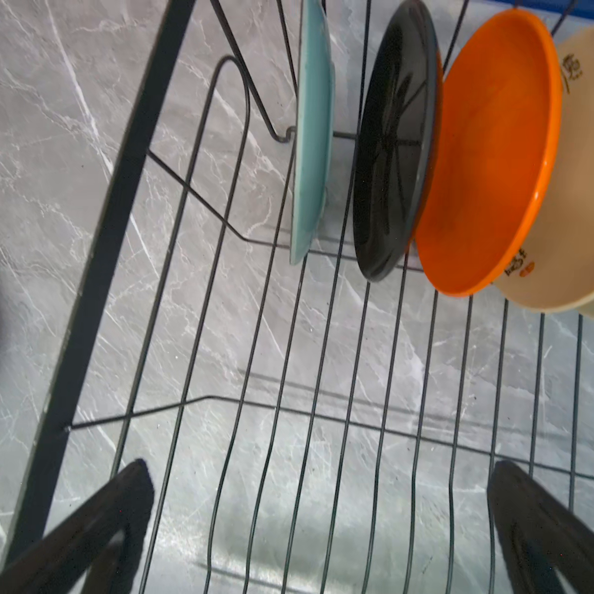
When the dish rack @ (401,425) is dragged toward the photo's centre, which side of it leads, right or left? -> left
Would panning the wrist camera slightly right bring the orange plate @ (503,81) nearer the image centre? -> yes
